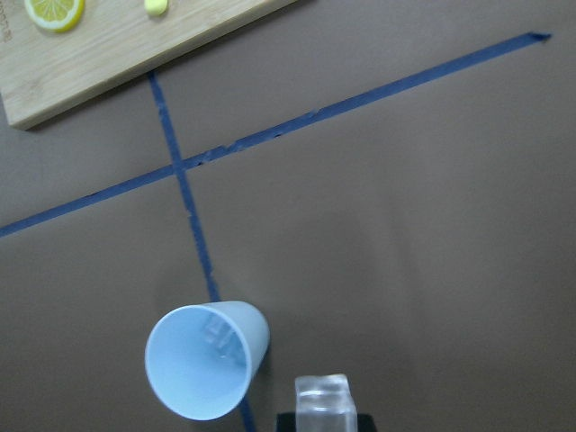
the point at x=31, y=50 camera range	41 centimeters.
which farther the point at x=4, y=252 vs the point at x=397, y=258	The point at x=4, y=252.
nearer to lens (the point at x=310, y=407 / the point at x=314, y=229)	The point at x=310, y=407.
